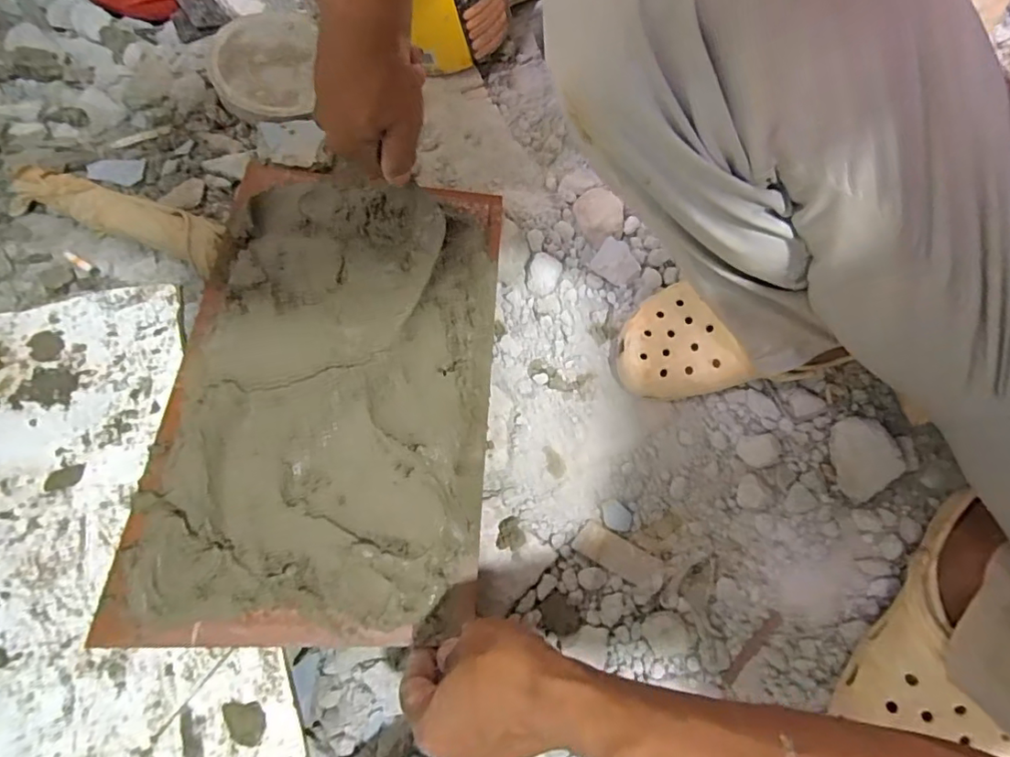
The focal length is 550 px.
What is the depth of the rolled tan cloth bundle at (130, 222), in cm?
51.3
